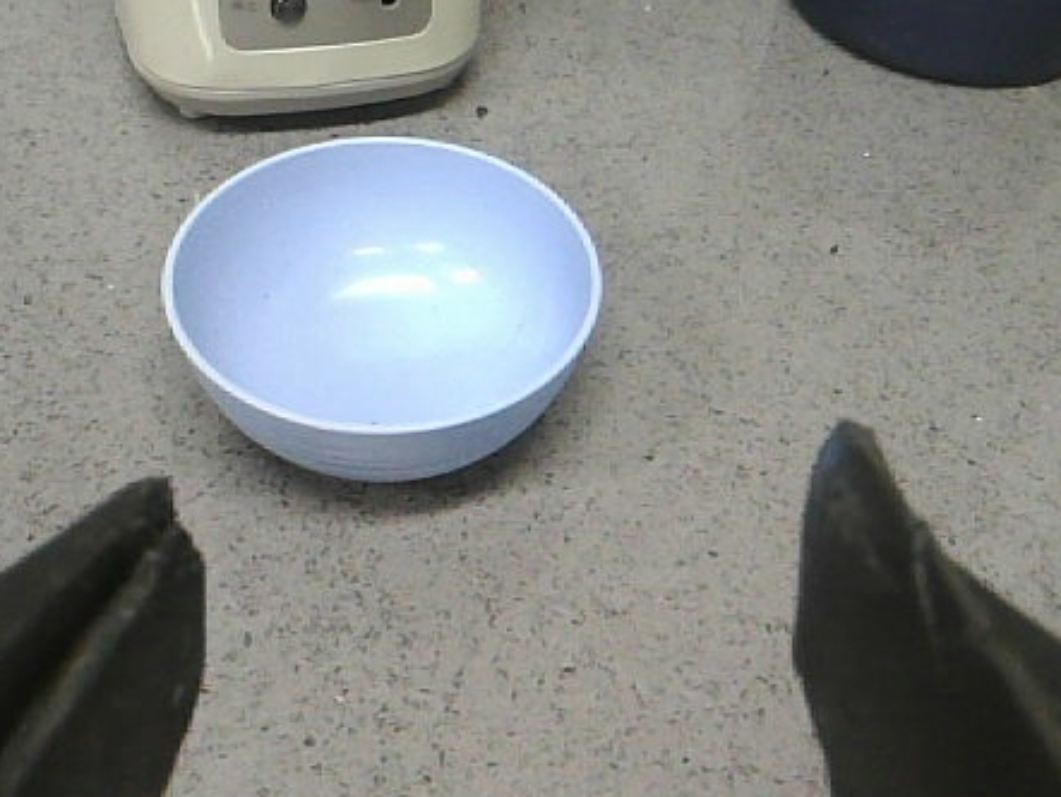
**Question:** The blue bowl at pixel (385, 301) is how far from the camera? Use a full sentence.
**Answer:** The z-distance from the camera to the blue bowl at pixel (385, 301) is 40.9 centimetres.

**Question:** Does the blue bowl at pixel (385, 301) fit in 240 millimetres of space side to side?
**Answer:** Yes.

